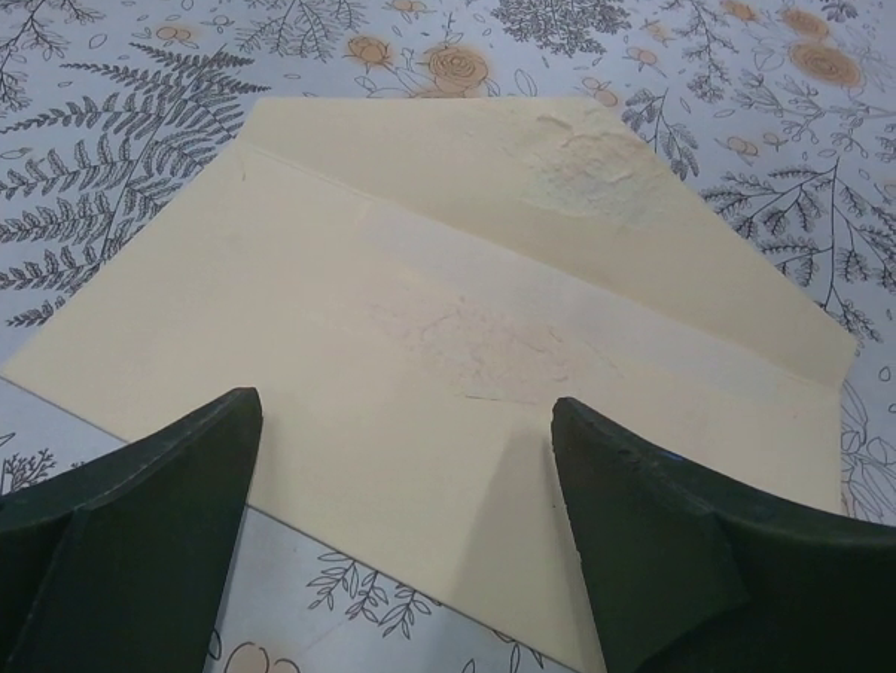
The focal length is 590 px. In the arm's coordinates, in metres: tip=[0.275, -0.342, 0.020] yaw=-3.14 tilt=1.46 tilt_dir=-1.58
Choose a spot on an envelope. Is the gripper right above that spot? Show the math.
Envelope: pixel (421, 271)
Spot straight below the gripper: (397, 424)
Offset right in the picture ≈ 0.007 m
Offset up in the picture ≈ 0.054 m
Picture right, in the arm's axes = (cos(yaw), sin(yaw)) = (cos(-3.14), sin(-3.14)) = (-1.000, -0.002)
Picture up, in the arm's axes = (-sin(yaw), cos(yaw)) = (0.002, -1.000)
Move = offset right * picture right + offset up * picture up = 0.007 * (-1.000, -0.002) + 0.054 * (0.002, -1.000) = (-0.007, -0.054) m
Goal = tip + move = (0.275, -0.342) + (-0.007, -0.054) = (0.268, -0.396) m
Length of the move = sqrt((-0.007)^2 + (-0.054)^2) = 0.054 m
Lined up (within 0.02 m)? 0.054 >= 0.02, so no
